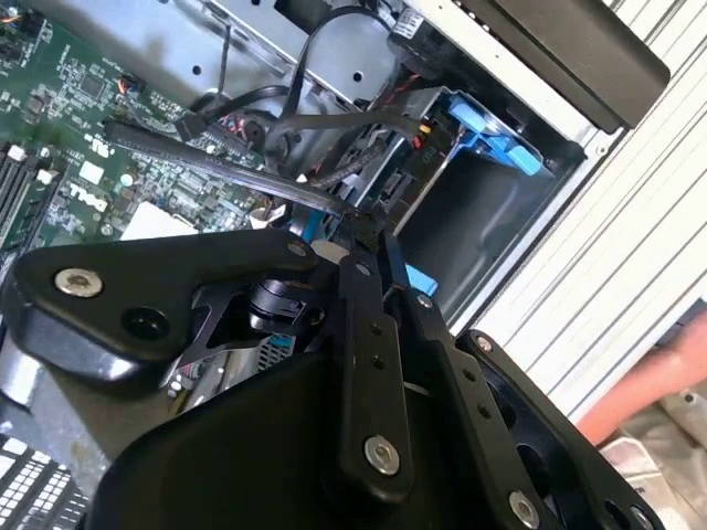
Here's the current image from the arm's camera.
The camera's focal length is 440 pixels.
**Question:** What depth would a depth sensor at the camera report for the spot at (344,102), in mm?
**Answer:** 245

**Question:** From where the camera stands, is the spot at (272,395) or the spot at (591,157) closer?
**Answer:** spot at (272,395)

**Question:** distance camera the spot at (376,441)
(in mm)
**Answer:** 65

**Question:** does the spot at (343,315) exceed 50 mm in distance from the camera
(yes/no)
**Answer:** yes

